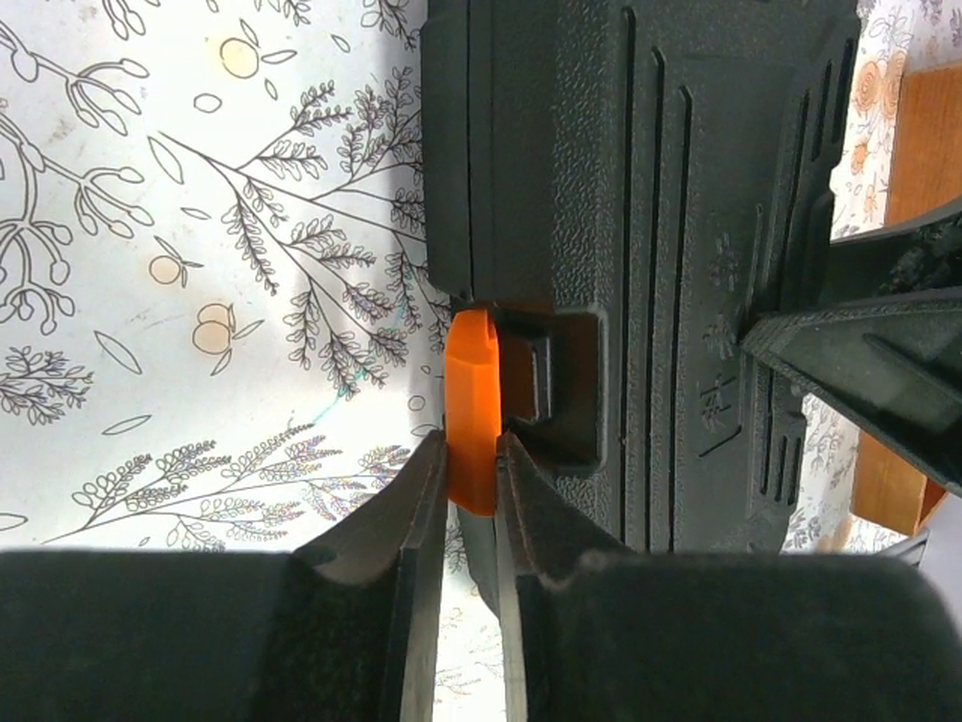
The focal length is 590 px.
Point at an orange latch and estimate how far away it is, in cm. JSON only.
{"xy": [472, 376], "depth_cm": 12.6}
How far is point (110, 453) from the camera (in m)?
0.144
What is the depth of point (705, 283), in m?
0.172
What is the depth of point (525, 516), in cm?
8.9
